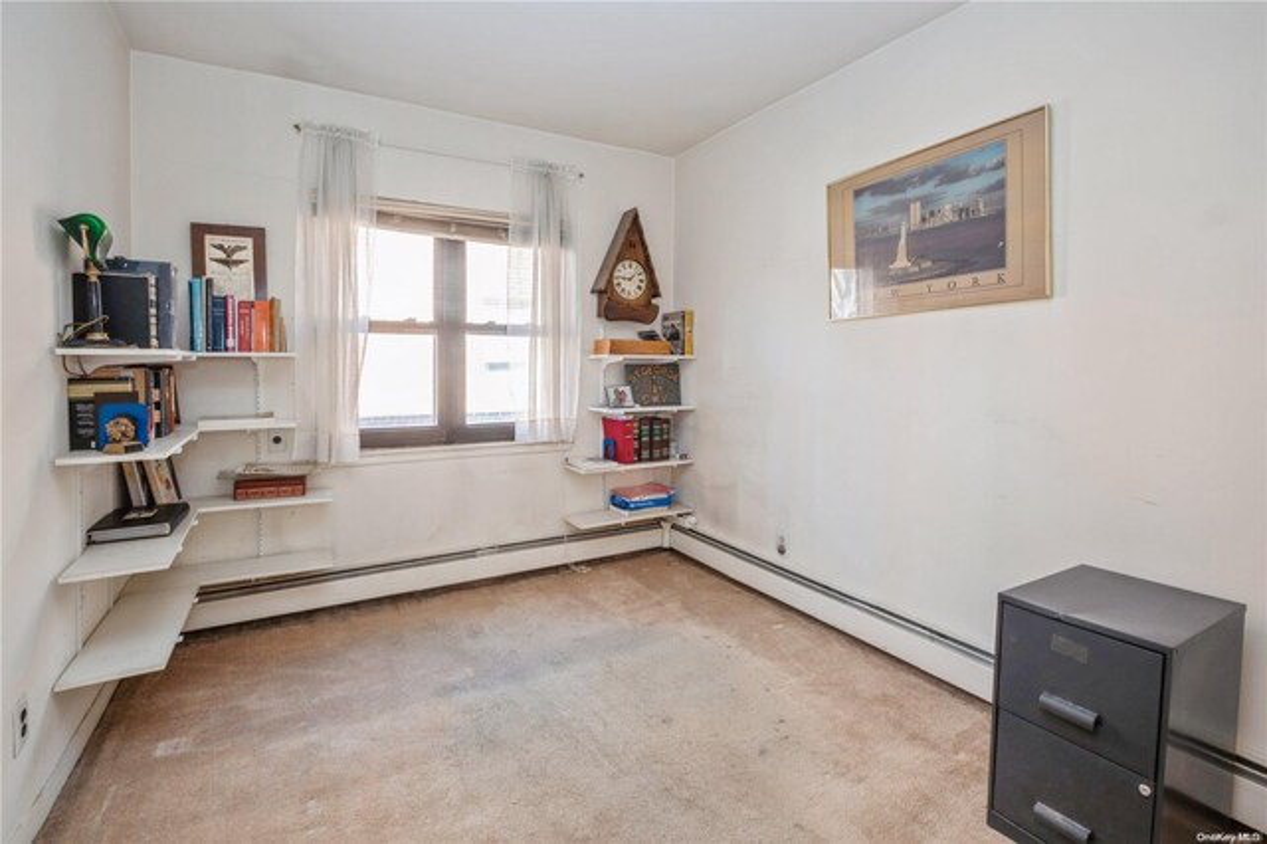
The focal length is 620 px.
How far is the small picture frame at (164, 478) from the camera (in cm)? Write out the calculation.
Edge pixels: (156, 459), (168, 503)
Actual size: about 20.2 cm
Size in pixels = sqrt((168 - 156)^2 + (503 - 459)^2) = 46 px
Depth = focal length * actual size / size in pixels = 620 * 20.2 / 46 = 272.3 cm
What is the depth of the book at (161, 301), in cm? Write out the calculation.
Edge pixels: (110, 257), (172, 347)
Actual size: about 40.9 cm
Size in pixels = sqrt((172 - 110)^2 + (347 - 257)^2) = 109 px
Depth = focal length * actual size / size in pixels = 620 * 40.9 / 109 = 232.6 cm
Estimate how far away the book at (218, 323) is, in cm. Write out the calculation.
Edge pixels: (218, 295), (216, 351)
Actual size: about 25.5 cm
Size in pixels = sqrt((218 - 216)^2 + (351 - 295)^2) = 56 px
Depth = focal length * actual size / size in pixels = 620 * 25.5 / 56 = 282.3 cm
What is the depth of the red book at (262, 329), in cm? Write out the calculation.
Edge pixels: (262, 300), (262, 352)
Actual size: about 24.4 cm
Size in pixels = 352 - 300 = 52 px
Depth = focal length * actual size / size in pixels = 620 * 24.4 / 52 = 290.9 cm
